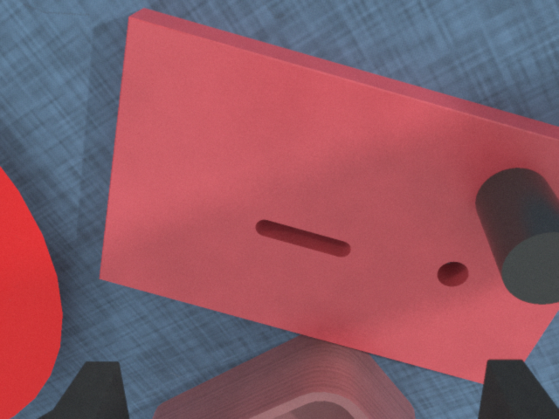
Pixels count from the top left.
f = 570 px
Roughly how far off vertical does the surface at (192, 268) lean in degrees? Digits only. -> 90
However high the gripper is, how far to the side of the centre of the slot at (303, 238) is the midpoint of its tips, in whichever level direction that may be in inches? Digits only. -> 0.8
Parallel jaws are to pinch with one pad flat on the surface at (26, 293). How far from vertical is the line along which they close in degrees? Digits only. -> 14
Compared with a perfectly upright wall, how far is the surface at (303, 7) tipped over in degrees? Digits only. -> 90
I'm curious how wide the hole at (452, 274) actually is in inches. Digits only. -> 0.5
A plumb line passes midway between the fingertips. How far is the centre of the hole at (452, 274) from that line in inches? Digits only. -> 2.5
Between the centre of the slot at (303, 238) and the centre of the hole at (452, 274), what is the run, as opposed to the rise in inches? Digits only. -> 2.5
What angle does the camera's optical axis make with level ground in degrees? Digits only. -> 60
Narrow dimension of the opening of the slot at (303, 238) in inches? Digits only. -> 0.3
